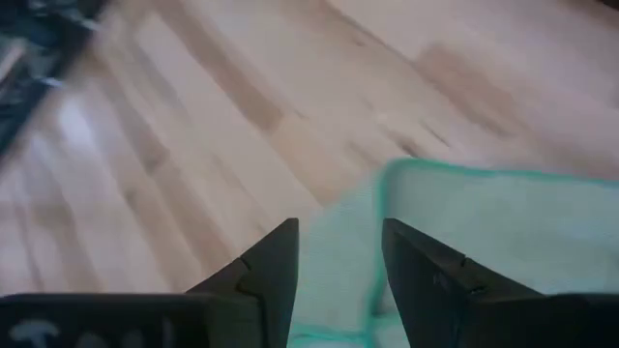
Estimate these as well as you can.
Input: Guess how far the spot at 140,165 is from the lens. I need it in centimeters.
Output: 35.8 centimeters
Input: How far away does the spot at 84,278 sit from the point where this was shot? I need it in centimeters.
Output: 36.8 centimeters
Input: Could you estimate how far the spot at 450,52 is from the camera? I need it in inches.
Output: 9.1 inches
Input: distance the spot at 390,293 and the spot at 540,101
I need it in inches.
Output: 6.3 inches
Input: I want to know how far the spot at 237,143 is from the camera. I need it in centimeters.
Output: 30.2 centimeters
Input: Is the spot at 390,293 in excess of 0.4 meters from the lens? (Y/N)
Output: N
